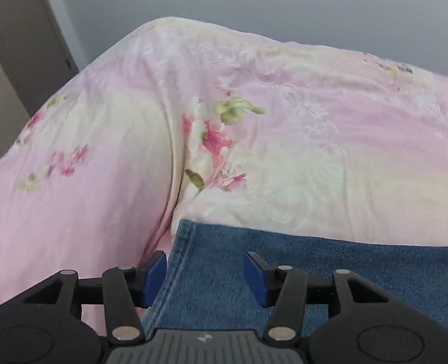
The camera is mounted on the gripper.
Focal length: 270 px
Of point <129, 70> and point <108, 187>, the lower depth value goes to point <108, 187>.
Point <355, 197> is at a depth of 0.33 metres.
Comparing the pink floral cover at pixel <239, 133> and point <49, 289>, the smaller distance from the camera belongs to point <49, 289>.
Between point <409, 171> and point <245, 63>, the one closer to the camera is point <409, 171>.
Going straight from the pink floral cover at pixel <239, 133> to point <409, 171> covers 0.29 metres.
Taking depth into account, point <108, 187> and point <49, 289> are 0.22 metres apart.
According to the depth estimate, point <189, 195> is 0.36 metres from the camera.
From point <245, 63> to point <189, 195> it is 0.36 metres.
